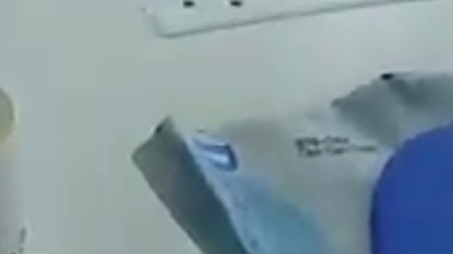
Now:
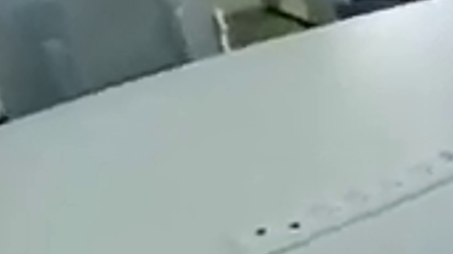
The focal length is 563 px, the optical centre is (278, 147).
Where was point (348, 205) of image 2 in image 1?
out of view
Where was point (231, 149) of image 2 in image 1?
out of view
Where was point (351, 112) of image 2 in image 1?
out of view
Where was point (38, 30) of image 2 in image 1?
out of view
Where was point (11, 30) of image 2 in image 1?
out of view
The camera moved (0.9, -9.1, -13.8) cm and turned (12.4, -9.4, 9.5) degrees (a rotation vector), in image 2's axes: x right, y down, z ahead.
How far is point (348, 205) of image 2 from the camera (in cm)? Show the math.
Match in image 1: out of view, so can't triangulate
Estimated depth: about 56.7 cm
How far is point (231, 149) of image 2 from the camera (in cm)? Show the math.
Match in image 1: out of view, so can't triangulate
Estimated depth: about 71.4 cm
